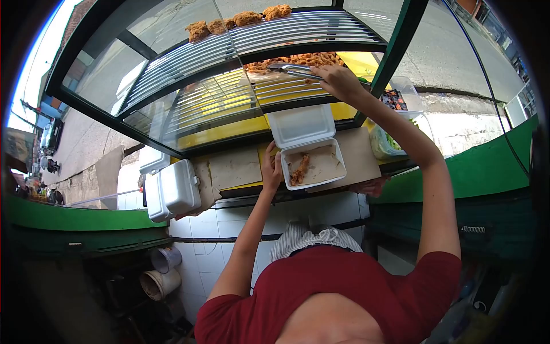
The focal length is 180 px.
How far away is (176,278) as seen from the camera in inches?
52.26

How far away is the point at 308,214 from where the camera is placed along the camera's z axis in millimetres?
1347

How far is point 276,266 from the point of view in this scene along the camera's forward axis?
0.270 m

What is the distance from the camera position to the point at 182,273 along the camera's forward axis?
55.13 inches

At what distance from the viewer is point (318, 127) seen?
0.536 metres

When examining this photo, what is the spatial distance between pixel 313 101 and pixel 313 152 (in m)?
0.170

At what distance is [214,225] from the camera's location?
4.796 feet

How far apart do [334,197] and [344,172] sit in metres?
0.842

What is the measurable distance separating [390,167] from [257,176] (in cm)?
51.1

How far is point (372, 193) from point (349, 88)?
0.596 m

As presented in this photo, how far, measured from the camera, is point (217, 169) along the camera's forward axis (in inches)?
23.75

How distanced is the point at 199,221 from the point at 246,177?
116.2 cm

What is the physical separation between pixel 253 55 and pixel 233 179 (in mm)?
407

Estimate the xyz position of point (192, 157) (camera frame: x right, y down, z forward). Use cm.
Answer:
(-31.3, -4.4, 62.2)

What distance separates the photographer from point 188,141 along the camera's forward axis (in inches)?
23.89

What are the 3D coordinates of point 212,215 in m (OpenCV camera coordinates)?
(-0.547, 0.411, 1.462)

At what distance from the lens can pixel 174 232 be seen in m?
1.508

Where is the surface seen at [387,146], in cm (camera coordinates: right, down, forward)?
(32.2, -6.7, 42.4)
